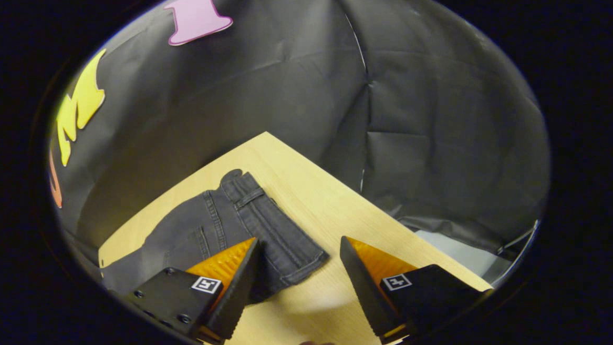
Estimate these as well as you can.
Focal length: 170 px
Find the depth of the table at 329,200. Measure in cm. Approx. 21.1cm
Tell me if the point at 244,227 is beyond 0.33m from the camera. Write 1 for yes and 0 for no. 0
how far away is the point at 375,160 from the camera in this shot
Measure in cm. Approx. 71.8cm
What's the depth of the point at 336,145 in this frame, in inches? Approx. 23.7in
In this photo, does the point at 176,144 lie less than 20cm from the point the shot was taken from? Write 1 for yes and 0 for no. 0
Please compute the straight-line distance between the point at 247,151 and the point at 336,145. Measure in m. Approx. 0.336m
